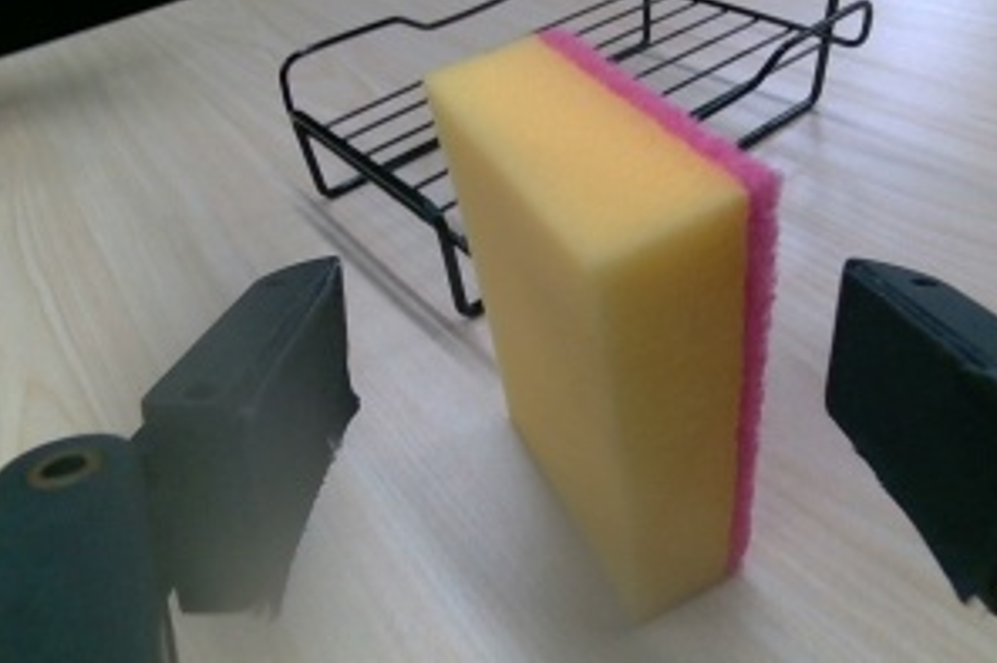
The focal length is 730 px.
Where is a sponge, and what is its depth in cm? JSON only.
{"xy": [618, 203], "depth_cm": 10.1}
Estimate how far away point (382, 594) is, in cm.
17.6
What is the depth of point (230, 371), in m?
0.07
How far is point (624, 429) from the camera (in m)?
0.12
